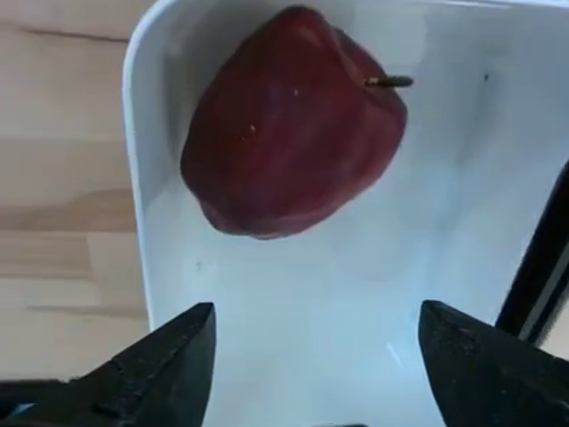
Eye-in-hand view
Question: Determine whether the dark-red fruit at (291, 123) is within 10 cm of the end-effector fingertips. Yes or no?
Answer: yes

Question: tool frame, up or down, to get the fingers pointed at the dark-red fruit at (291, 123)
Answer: up

